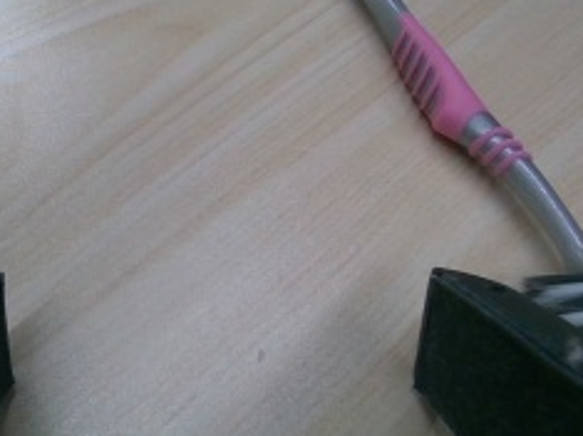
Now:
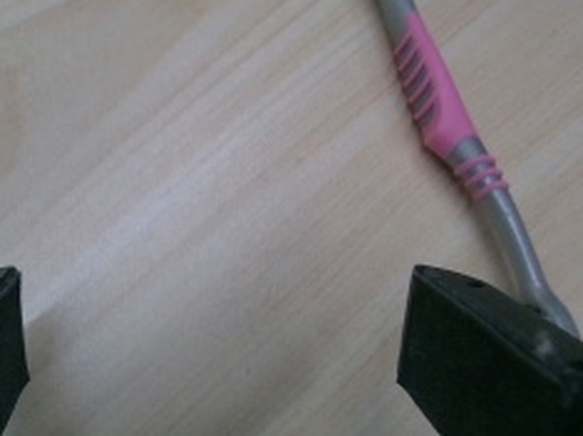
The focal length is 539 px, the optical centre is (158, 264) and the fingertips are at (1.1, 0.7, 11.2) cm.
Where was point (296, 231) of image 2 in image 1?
[305, 215]
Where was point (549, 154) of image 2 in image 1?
[573, 136]
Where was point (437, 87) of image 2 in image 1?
[439, 70]
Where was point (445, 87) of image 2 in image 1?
[447, 71]
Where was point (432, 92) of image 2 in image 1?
[434, 76]
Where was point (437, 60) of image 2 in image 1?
[436, 49]
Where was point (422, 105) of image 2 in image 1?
[426, 91]
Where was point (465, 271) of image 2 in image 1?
[490, 266]
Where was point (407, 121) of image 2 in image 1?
[414, 113]
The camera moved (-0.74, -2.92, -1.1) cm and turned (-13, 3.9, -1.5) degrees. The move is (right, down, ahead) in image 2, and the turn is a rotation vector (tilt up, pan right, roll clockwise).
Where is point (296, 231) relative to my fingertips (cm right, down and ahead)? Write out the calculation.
Same point in image 1: (305, 215)
Lens distortion: small
With the camera's turn undone = (305, 215) rotated by (13, -3.9, 1.5) degrees = (275, 92)
Disparity in y = 92 - 231 = -139 px
Pixels from centre = 92 - 264 = -172 px
Depth = (focal length · move down - pixels from centre · move ahead) / disparity = (539 · (-2.92) - (-172) · (-1.1)) / (-139) = (-1573.88 - 189.2) / (-139) = -1763.08 / (-139) = 12.7 cm
Right of the camera = (x - centre x) · depth / focal length = (296 - 158) · 12.7 / 539 = 3.3 cm
Down from the camera = (y - centre y) · depth / focal length = (231 - 264) · 12.7 / 539 = -0.8 cm
Offset = (right, down, depth) - fingertips = (3.3, -0.8, 12.7) - (1.1, 0.7, 11.2) = (2.2, -1.5, 1.5) cm
Is that point where the fingertips would close? no
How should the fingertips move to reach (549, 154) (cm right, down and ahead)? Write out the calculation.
Same point in image 1: (573, 136)
Lens distortion: small
With the camera's turn undone = (573, 136) rotated by (13, -3.9, 1.5) degrees = (552, 19)
Disparity in y = 19 - 154 = -135 px
Pixels from centre = 19 - 264 = -245 px
Depth = (focal length · move down - pixels from centre · move ahead) / disparity = (539 · (-2.92) - (-245) · (-1.1)) / (-135) = (-1573.88 - 269.5) / (-135) = -1843.38 / (-135) = 13.7 cm
Right of the camera = (x - centre x) · depth / focal length = (549 - 158) · 13.7 / 539 = 9.9 cm
Down from the camera = (y - centre y) · depth / focal length = (154 - 264) · 13.7 / 539 = -2.8 cm
Offset = (right, down, depth) - fingertips = (9.9, -2.8, 13.7) - (1.1, 0.7, 11.2) = (8.8, -3.5, 2.5) cm
Is that point where the fingertips would close? no
